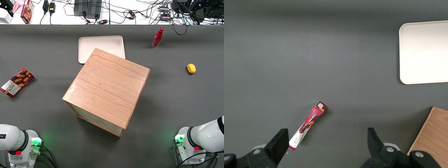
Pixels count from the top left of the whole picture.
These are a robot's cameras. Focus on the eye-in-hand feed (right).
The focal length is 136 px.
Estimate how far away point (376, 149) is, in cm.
11.4
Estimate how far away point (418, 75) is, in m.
0.611
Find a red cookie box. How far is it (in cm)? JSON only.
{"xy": [307, 125], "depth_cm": 54.2}
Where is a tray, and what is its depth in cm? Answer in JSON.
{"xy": [423, 52], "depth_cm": 59.9}
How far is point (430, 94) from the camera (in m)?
0.621
